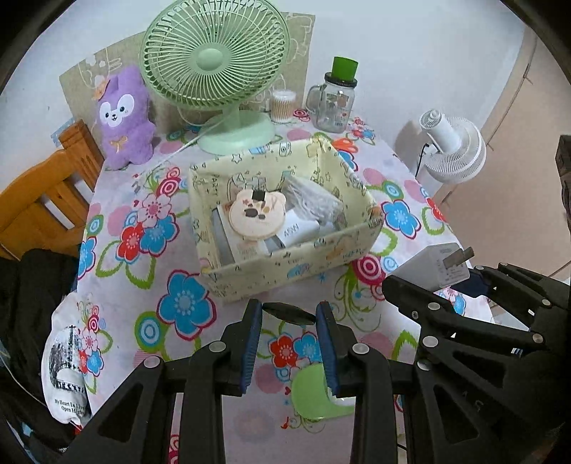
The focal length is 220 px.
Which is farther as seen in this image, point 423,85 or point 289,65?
point 423,85

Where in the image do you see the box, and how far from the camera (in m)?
(296, 267), 0.234 m

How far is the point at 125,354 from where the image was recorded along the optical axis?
216 mm

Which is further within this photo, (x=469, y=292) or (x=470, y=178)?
(x=470, y=178)

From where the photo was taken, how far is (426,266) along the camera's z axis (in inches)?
4.33

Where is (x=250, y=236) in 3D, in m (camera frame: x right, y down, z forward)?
(-0.046, -0.016, 0.271)

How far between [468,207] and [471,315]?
116.4 cm

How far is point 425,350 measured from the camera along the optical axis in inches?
2.55

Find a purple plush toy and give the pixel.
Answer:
[123,117]

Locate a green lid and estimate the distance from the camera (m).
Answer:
(344, 69), 0.330 m

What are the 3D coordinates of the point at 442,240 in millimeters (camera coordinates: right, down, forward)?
(300, -17, 349)

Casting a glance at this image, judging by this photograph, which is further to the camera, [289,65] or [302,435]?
[289,65]

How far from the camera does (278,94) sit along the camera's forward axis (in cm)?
42.0

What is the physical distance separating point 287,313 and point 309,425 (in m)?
0.193

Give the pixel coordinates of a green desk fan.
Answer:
(218, 64)

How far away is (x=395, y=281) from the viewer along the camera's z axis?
12.8 cm

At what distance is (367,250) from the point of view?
0.278m

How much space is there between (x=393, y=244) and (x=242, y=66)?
1.174ft

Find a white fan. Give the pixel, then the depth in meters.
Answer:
(453, 146), 0.545 meters

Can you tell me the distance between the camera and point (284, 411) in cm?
21.1

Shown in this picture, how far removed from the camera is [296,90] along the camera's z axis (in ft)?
1.555

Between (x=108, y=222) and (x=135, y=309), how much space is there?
0.191 meters
